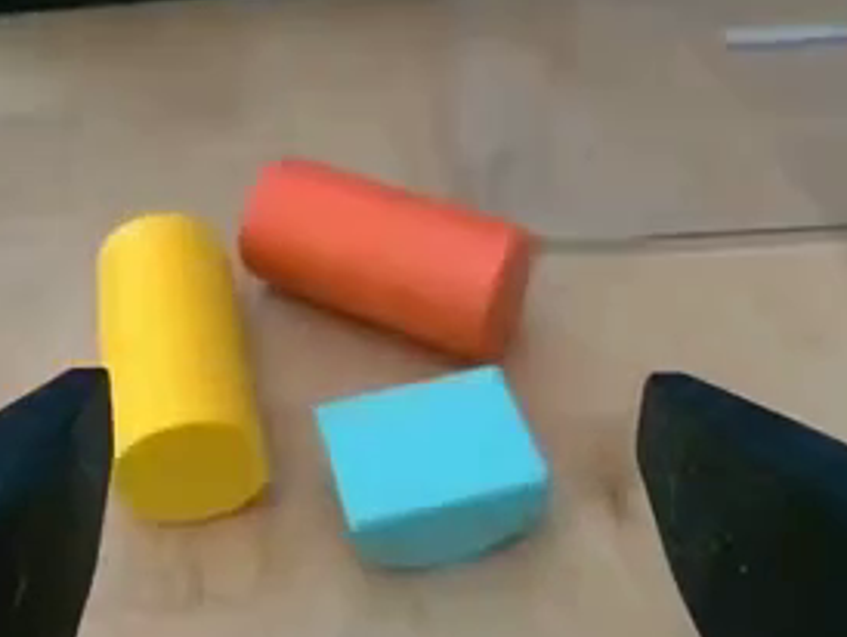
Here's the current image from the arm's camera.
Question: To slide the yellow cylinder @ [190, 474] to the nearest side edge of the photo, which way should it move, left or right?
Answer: Left

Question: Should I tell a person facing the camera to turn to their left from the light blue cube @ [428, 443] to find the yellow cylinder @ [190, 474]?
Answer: No

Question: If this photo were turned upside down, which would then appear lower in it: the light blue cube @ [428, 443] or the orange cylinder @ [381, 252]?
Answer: The orange cylinder

